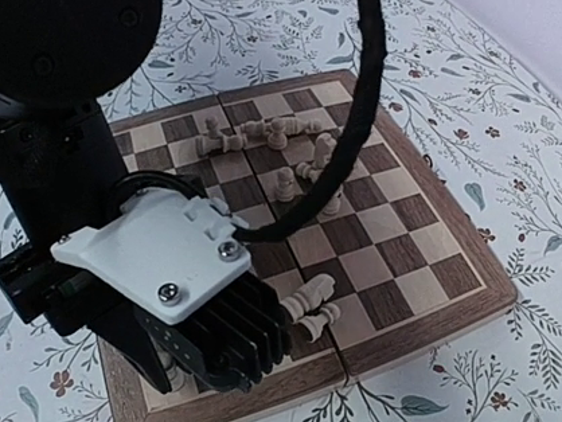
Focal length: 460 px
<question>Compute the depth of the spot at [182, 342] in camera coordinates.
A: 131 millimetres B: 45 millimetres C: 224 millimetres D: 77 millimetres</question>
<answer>A: 131 millimetres</answer>
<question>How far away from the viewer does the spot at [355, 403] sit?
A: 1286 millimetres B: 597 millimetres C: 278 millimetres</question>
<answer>C: 278 millimetres</answer>
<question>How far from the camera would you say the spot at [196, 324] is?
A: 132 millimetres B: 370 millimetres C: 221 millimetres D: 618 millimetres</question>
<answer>A: 132 millimetres</answer>
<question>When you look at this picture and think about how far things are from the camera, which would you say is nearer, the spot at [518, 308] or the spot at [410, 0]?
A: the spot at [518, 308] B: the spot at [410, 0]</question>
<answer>A: the spot at [518, 308]</answer>
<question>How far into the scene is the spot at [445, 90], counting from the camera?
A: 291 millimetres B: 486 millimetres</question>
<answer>B: 486 millimetres</answer>
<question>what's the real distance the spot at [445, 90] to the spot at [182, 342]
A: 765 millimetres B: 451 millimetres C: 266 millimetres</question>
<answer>B: 451 millimetres</answer>
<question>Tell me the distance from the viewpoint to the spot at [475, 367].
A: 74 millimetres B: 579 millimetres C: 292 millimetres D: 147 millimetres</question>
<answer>C: 292 millimetres</answer>
